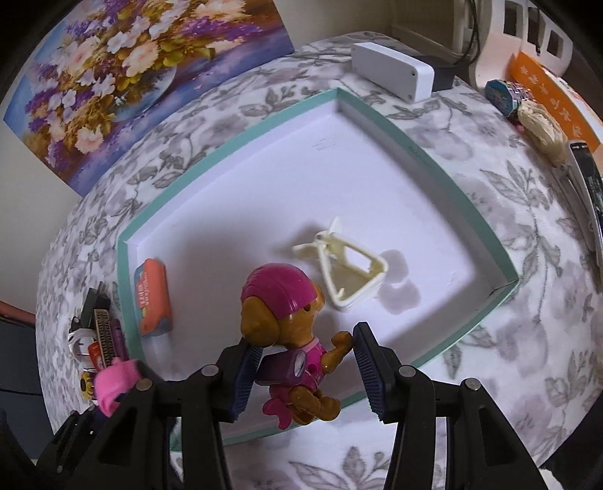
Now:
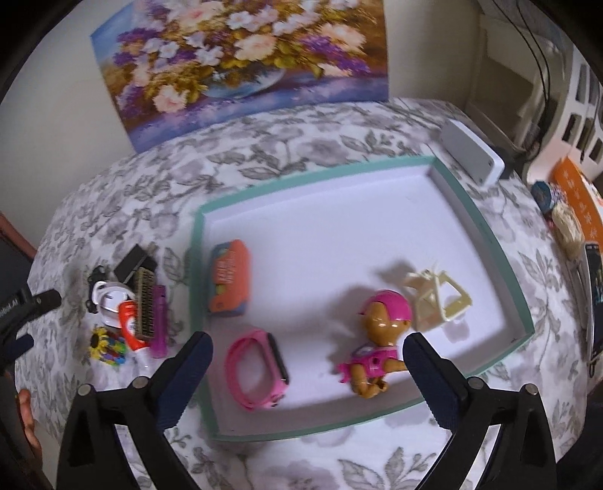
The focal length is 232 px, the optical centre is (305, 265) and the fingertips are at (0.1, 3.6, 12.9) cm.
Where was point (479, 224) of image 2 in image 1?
[408, 148]
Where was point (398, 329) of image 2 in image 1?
[302, 321]
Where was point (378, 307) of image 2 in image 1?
[252, 304]
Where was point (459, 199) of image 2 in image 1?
[379, 126]
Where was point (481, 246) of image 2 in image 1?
[420, 176]
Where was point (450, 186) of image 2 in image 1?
[364, 115]
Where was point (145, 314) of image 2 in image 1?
[107, 350]
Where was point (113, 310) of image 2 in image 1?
[87, 353]
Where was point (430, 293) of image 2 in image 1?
[341, 260]
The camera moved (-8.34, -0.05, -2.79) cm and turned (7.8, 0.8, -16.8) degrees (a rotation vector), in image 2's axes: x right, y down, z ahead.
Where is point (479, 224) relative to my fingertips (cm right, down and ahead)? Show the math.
Same point in image 1: (408, 148)
Lens distortion: too large to triangulate
Estimated depth ≈ 18.9 cm
Right of the camera ≈ 18.1 cm
Down from the camera ≈ -4.3 cm
Offset = (right, down, depth) − fingertips = (18.1, -4.3, 18.9) − (0.1, 3.6, 12.9) = (18.0, -7.9, 6.0) cm
Between the fingers? no
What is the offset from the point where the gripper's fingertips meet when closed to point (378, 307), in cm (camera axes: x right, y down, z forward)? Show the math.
Same point in image 1: (252, 304)
Lens distortion: small
With the camera's turn undone = (252, 304) rotated by (-7.8, -0.8, 16.8) degrees = (233, 319)
Parallax in x = 233 − 378 = -145 px
Pixels from centre = 233 − 305 = -72 px
Depth = (focal length × move right − pixels from centre × move ahead) ÷ parallax = (232 × (-8.34) − (-72) × (-2.79)) ÷ (-145) = (-1934.88 − 200.88) ÷ (-145) = -2135.76 ÷ (-145) = 14.7 cm
Right of the camera ≈ 4.8 cm
Down from the camera ≈ 2.8 cm
Offset = (right, down, depth) − fingertips = (4.8, 2.8, 14.7) − (0.1, 3.6, 12.9) = (4.7, -0.8, 1.8) cm
Between the fingers? no
